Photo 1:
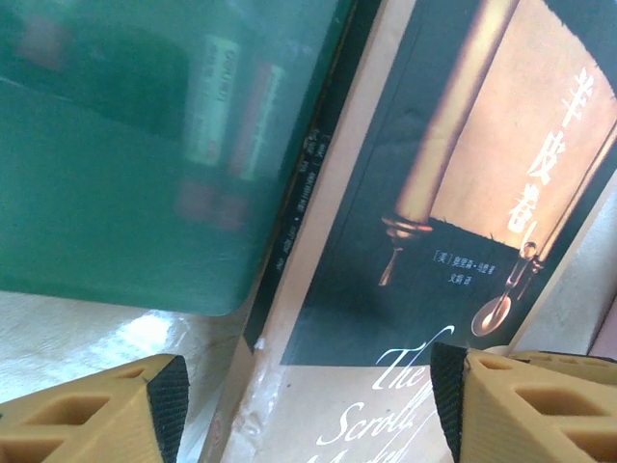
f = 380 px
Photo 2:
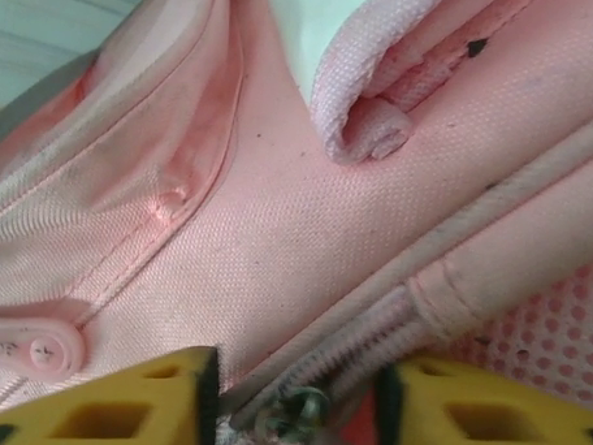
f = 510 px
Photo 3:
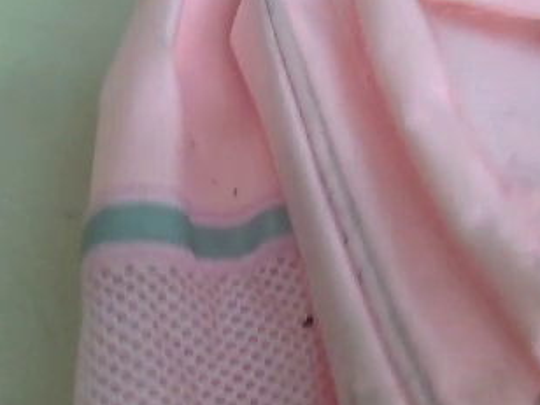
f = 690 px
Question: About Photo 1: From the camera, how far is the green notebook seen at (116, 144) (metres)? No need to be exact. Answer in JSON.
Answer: {"estimate_m": 0.07}

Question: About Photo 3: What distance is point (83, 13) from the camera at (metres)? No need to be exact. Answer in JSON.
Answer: {"estimate_m": 0.23}

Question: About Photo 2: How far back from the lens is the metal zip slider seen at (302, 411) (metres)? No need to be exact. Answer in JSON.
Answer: {"estimate_m": 0.08}

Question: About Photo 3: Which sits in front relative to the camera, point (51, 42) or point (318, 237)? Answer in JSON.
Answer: {"estimate": "point (318, 237)"}

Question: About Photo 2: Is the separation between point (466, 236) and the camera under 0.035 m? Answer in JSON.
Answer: {"estimate": false}

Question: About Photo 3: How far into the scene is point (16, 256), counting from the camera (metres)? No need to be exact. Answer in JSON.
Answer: {"estimate_m": 0.19}

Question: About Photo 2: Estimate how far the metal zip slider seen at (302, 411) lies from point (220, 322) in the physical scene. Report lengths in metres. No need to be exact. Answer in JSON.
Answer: {"estimate_m": 0.02}

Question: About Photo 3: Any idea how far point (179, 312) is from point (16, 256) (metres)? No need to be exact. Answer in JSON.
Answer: {"estimate_m": 0.07}

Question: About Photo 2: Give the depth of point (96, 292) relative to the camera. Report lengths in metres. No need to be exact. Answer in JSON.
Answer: {"estimate_m": 0.12}

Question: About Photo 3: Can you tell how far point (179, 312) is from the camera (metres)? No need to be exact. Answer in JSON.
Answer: {"estimate_m": 0.15}

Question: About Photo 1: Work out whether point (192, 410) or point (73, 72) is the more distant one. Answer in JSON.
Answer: {"estimate": "point (192, 410)"}

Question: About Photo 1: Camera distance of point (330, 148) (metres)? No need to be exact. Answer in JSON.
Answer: {"estimate_m": 0.08}

